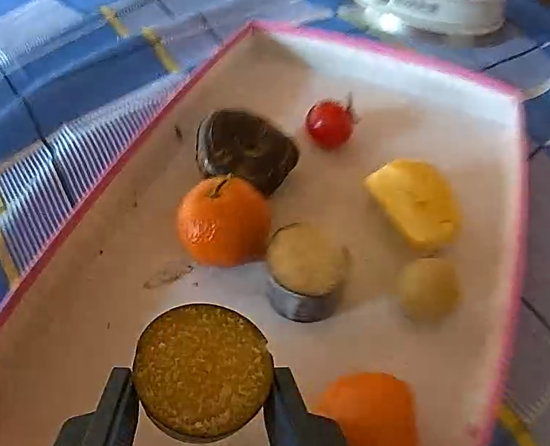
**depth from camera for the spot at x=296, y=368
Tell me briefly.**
Roughly 7in.

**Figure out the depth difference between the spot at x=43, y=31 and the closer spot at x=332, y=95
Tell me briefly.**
Close to 4in.

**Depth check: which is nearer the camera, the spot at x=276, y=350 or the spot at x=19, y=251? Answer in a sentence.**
I'd say the spot at x=276, y=350.

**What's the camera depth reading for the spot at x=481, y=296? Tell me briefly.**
Roughly 7in.

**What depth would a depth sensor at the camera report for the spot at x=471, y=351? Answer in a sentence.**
I'd estimate 7in.

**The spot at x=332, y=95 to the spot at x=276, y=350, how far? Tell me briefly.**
Just about 7in.

